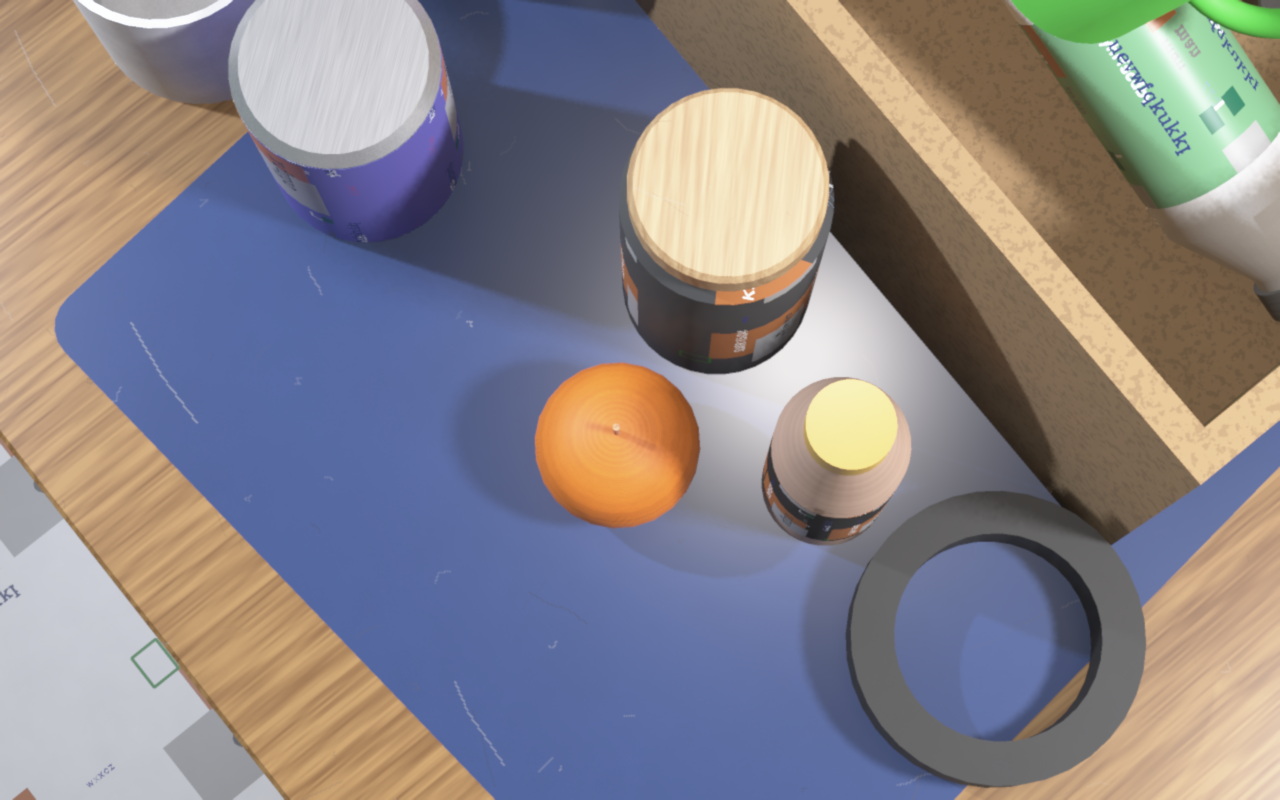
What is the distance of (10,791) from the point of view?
68.37 inches

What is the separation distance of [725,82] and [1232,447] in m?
0.264

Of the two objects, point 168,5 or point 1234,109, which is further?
point 168,5

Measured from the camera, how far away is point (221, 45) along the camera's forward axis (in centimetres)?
89.4

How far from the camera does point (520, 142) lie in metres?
0.946

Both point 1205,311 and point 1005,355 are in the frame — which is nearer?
point 1005,355

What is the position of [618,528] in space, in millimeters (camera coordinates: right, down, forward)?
(-8, 49, 918)

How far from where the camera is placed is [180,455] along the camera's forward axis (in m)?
0.924

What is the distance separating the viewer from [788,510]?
86.9cm

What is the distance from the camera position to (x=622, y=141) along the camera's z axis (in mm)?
946

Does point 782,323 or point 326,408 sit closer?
point 782,323

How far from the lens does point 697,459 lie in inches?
35.02

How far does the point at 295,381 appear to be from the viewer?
0.929 m

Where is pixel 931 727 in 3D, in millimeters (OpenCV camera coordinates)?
(106, 119, 880)

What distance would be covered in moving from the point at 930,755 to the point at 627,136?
0.869 ft

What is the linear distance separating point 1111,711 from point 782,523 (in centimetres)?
13.8

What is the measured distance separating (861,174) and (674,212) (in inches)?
3.35
